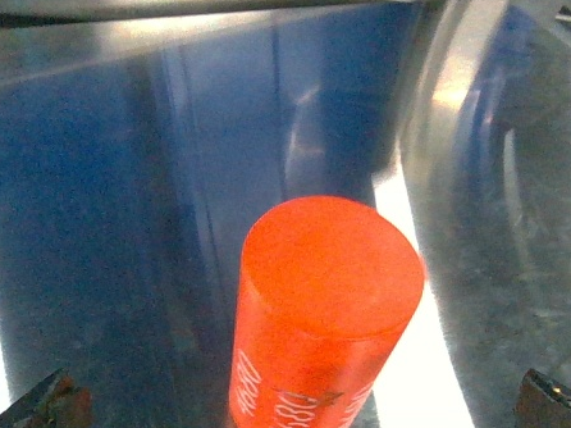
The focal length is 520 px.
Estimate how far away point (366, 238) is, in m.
0.138
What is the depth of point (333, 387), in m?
0.140
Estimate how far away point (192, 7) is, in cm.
41.6
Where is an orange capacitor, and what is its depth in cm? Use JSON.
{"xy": [323, 326], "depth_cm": 12.1}
